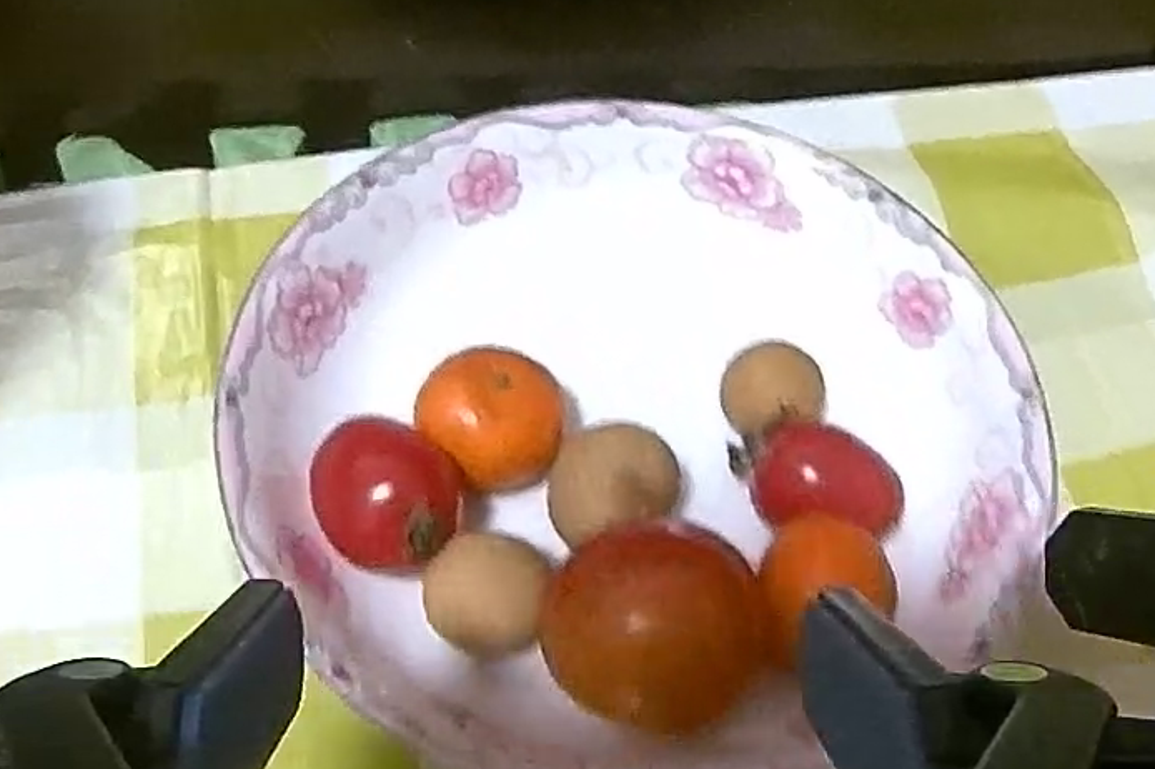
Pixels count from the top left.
[request] If the small red tomato at (x=381, y=480) were slid straight up to the top edge of the photo, would it still be in the left half?
[reply] yes
[request] Using clock directions with 12 straight ahead, is the small red tomato at (x=381, y=480) nearer 9 o'clock or 3 o'clock for someone in front of the camera facing it?
[reply] 3 o'clock
